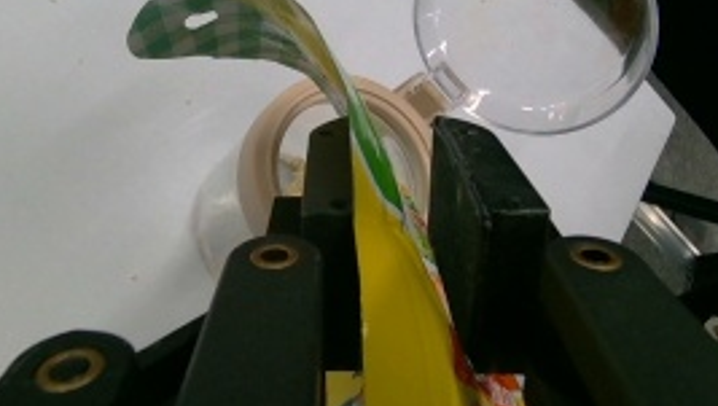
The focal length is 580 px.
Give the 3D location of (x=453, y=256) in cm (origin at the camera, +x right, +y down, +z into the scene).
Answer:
(1.5, 0.8, 9.2)

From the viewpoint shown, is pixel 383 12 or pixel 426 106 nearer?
pixel 426 106

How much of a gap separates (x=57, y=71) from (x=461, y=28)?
0.18 meters

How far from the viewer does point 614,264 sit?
0.242 ft

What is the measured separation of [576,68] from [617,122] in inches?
10.11

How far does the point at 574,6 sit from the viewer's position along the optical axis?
0.19 metres

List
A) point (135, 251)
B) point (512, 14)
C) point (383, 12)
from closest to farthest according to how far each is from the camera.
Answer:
point (512, 14) → point (135, 251) → point (383, 12)

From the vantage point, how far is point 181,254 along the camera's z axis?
0.26m

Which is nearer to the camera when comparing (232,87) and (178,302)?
(178,302)

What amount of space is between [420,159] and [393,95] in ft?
0.09

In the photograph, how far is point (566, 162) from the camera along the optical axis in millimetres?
394

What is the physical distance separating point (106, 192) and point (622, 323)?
0.24m

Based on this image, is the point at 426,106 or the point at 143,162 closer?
the point at 426,106

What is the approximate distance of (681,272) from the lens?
4.820ft

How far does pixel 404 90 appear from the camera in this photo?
232 millimetres

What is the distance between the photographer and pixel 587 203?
393 mm

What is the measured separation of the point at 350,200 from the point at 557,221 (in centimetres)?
31.7

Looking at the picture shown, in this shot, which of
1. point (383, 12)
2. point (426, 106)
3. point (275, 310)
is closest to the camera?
point (275, 310)

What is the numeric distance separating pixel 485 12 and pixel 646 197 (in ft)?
4.47

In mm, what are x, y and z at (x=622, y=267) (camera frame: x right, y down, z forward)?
(32, 8, 74)

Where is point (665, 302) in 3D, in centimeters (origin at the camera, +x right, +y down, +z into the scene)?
(3.4, 1.1, 6.7)

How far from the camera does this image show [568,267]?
7.3 cm

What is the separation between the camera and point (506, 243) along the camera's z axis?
79mm
